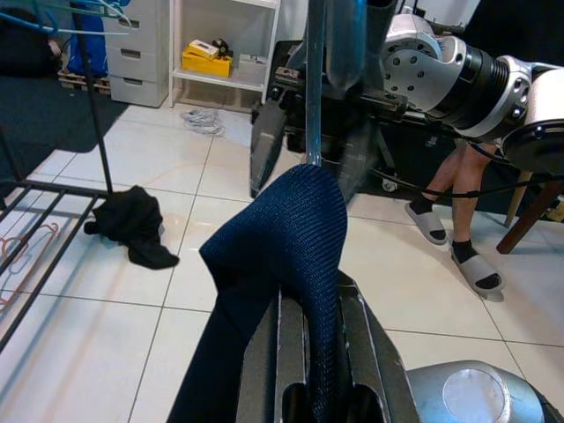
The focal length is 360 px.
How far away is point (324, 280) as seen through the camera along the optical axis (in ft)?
0.256

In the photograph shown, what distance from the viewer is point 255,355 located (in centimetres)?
7.0

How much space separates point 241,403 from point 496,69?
1.028ft

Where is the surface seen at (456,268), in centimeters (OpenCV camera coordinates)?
(67.4, 22.2, 142.4)

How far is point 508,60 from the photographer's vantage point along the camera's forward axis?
28.9 centimetres

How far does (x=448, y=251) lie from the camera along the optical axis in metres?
1.494

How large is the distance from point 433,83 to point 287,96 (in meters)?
0.126

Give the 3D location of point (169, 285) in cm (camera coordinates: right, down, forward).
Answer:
(-37.1, 23.0, 111.8)

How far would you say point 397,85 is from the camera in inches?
10.99

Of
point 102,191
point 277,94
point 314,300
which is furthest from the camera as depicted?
point 102,191

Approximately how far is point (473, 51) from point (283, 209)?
0.268 metres

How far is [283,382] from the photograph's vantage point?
63 millimetres

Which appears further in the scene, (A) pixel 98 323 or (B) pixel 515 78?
(A) pixel 98 323

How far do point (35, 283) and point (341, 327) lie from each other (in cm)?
120.0

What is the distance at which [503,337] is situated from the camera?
3.935 ft

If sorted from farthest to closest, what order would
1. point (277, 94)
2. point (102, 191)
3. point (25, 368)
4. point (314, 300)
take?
1. point (102, 191)
2. point (25, 368)
3. point (277, 94)
4. point (314, 300)

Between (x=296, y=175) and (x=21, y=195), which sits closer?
(x=296, y=175)

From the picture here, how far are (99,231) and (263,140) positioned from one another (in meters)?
1.121

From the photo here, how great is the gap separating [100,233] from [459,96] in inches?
45.88

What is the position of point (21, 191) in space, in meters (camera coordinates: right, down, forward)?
(-0.928, -0.074, 1.231)

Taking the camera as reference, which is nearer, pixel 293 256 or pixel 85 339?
pixel 293 256

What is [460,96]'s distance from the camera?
0.922ft

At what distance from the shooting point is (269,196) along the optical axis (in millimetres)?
96
